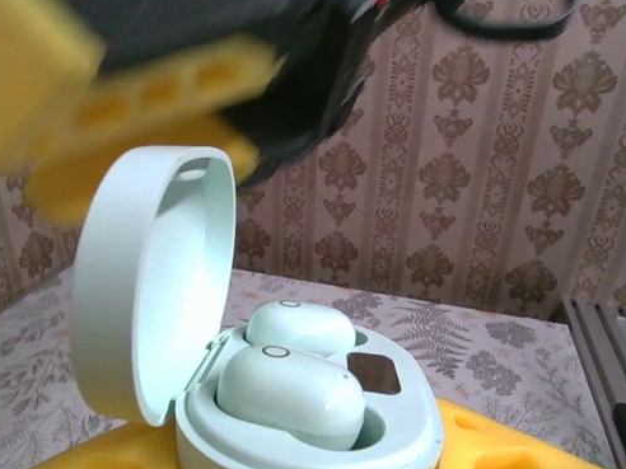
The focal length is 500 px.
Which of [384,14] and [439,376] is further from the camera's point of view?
[439,376]

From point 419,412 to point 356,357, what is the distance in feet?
0.065

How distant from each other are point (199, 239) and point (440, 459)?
0.191 feet

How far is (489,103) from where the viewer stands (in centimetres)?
62.7

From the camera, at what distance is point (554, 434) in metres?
0.477

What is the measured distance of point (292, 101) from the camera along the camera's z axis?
5.84 inches

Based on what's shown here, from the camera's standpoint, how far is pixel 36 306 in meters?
0.631

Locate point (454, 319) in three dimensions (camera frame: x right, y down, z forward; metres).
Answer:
(0.184, 0.111, 0.648)

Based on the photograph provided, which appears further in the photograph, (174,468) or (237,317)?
(237,317)

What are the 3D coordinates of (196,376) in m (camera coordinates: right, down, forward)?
(-0.018, 0.022, 0.075)

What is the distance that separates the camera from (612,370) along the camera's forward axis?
566 mm

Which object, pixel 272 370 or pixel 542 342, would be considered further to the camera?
pixel 542 342

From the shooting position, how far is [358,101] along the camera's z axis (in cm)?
66.7

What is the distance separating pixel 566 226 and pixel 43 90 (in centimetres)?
69.3

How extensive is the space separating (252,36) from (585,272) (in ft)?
2.319

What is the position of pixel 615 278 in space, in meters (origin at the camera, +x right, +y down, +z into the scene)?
(0.405, 0.060, 0.671)

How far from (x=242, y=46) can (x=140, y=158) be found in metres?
0.038

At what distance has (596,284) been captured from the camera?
0.680 metres

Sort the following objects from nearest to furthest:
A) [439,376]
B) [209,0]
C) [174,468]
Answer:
[174,468] < [209,0] < [439,376]

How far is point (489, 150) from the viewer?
648 mm

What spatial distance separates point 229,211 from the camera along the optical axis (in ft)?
0.328

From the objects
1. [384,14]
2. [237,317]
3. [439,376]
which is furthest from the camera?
[237,317]

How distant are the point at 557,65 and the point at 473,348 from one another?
1.145 feet
